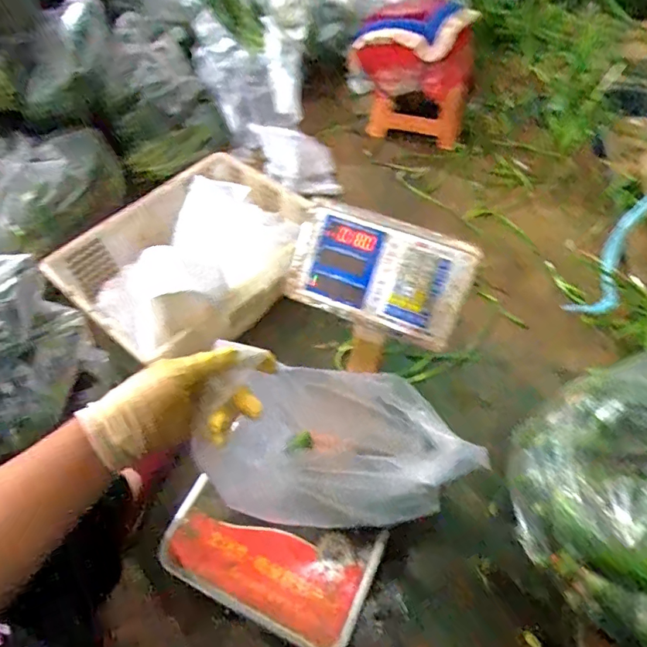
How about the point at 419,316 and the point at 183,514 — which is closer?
the point at 419,316

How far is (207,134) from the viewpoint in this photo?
151.6cm

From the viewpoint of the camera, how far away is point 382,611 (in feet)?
2.43

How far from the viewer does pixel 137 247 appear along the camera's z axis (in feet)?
3.52

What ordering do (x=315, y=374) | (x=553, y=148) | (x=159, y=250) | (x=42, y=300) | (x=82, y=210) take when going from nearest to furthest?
1. (x=315, y=374)
2. (x=42, y=300)
3. (x=159, y=250)
4. (x=82, y=210)
5. (x=553, y=148)

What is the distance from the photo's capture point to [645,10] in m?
1.65

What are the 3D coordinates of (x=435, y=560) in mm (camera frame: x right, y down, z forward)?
(178, 377, 763)

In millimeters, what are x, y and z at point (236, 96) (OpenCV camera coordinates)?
(-258, -674, 1424)

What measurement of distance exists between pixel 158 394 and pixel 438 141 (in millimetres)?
1292

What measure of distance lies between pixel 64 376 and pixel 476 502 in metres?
0.70

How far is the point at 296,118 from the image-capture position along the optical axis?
1518 mm

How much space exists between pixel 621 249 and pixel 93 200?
115.8cm

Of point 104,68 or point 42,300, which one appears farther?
point 104,68

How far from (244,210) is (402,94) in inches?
28.72

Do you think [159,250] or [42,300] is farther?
[159,250]

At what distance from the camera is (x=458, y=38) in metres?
1.29

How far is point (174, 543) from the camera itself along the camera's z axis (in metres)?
0.70

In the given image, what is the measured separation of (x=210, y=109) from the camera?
144.0cm

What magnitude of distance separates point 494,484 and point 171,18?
158.6 centimetres

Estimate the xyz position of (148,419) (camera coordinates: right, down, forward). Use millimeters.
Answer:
(-148, 81, 408)

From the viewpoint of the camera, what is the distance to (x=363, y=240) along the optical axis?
67.0 centimetres

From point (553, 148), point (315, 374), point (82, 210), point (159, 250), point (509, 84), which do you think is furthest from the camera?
point (509, 84)

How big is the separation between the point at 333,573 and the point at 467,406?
43.7cm
